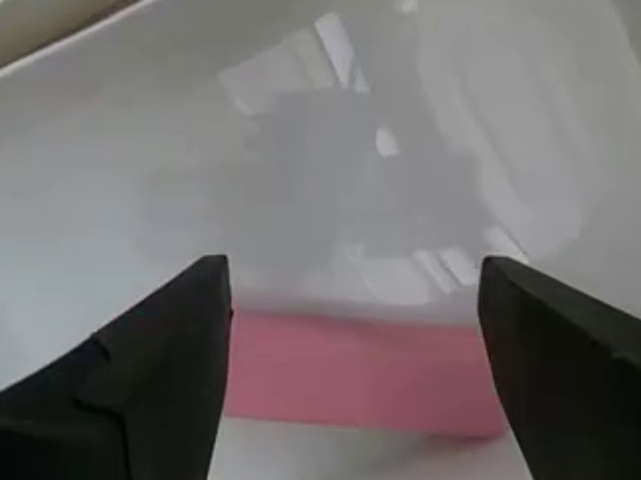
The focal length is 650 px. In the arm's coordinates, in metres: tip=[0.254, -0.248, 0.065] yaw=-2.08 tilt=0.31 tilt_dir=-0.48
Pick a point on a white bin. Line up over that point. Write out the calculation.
White bin: at (307, 162)
Where the gripper would land: (327, 241)
Offset right in the image ~ -0.006 m
Offset up in the image ~ 0.021 m
Image right, in the arm's axes = (cos(yaw), sin(yaw)) = (cos(-2.08), sin(-2.08)) = (-0.487, -0.873)
Image up, in the arm's axes = (-sin(yaw), cos(yaw)) = (0.873, -0.487)
Move = offset right * image right + offset up * image up = -0.006 * (-0.487, -0.873) + 0.021 * (0.873, -0.487) = (0.021, -0.005) m
Target = tip + move = (0.254, -0.248) + (0.021, -0.005) = (0.275, -0.253) m
Distance to move = sqrt(0.021**2 + (-0.005)**2) = 0.022 m
Lined up already (within 0.02 m)? 0.022 >= 0.02, so no
